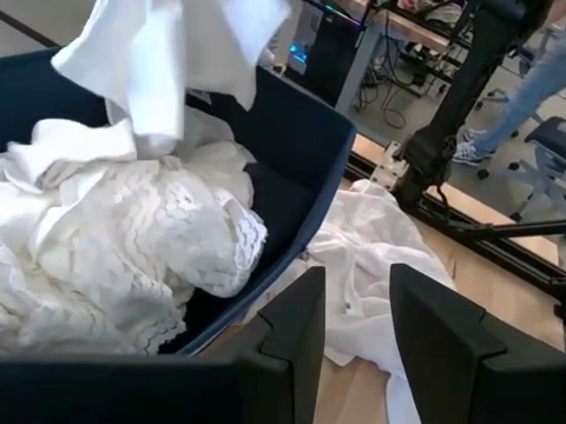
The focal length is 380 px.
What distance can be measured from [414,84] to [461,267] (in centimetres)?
279.4

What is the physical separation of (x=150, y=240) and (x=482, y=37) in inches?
20.14

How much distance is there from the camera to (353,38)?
7.474 ft

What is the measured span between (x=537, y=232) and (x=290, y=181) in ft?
1.620

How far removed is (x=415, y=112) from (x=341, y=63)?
0.794m

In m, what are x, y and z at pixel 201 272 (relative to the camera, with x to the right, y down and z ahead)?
(-0.062, 0.047, 0.302)

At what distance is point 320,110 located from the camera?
0.441 m

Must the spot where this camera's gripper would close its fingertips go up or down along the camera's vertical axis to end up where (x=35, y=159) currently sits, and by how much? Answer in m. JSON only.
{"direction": "up", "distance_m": 0.058}

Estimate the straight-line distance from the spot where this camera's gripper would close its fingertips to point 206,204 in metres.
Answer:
0.211

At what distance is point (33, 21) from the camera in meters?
2.387

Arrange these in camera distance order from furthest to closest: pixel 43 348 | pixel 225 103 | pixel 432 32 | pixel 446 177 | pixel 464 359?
pixel 432 32, pixel 446 177, pixel 225 103, pixel 43 348, pixel 464 359

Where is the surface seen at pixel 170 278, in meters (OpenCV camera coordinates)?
(-0.085, 0.051, 0.300)

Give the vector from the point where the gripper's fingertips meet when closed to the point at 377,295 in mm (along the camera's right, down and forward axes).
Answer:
(116, 99, 428)

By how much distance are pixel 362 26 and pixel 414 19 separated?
0.299 metres

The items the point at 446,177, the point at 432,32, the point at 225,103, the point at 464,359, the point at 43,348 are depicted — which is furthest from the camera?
the point at 432,32

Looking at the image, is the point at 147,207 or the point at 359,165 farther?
the point at 359,165

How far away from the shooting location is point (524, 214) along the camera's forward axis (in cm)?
223.4

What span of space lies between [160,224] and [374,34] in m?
2.189

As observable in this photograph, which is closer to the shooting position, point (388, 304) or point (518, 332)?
point (518, 332)

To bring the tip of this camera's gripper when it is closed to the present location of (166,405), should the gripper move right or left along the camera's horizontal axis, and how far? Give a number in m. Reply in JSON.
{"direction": "left", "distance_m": 0.031}

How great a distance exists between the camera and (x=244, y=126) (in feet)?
1.631

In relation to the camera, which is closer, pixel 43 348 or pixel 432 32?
pixel 43 348

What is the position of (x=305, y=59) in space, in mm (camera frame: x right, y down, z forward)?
(159, -1026, 2567)

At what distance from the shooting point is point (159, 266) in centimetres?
29.6

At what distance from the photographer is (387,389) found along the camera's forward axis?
483 millimetres

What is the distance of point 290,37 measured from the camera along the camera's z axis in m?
2.543

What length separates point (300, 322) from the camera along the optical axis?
7.1 cm
